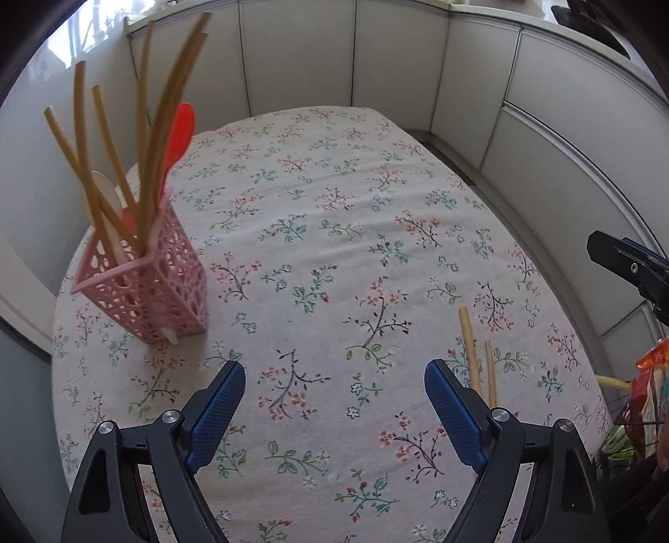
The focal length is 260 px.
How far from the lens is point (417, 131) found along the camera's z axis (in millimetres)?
1011

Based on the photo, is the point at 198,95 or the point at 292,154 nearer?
the point at 292,154

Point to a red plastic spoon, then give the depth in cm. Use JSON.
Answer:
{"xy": [178, 133], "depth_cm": 13.1}

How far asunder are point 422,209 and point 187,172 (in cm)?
37.7

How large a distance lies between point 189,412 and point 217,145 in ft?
1.635

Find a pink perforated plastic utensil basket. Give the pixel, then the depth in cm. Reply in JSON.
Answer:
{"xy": [142, 283], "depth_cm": 12.8}

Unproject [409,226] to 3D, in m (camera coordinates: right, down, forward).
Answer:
(0.082, -0.075, 0.274)

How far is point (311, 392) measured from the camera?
180 mm

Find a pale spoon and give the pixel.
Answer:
[106,185]

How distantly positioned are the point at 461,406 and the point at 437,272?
186 millimetres

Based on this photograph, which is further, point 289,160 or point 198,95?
point 198,95

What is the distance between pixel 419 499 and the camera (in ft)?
0.444

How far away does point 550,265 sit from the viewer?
24.88 inches

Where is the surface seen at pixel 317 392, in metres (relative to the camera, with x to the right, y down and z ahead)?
(-0.013, 0.073, 0.180)

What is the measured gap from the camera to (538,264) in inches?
26.93

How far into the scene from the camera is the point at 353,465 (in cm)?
15.2

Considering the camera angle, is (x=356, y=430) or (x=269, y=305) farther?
(x=269, y=305)

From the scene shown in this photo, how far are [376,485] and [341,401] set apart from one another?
0.070m

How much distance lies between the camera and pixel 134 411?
155 millimetres

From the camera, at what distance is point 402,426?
0.550ft

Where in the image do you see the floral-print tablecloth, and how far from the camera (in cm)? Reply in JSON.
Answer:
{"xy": [335, 258], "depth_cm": 24.7}
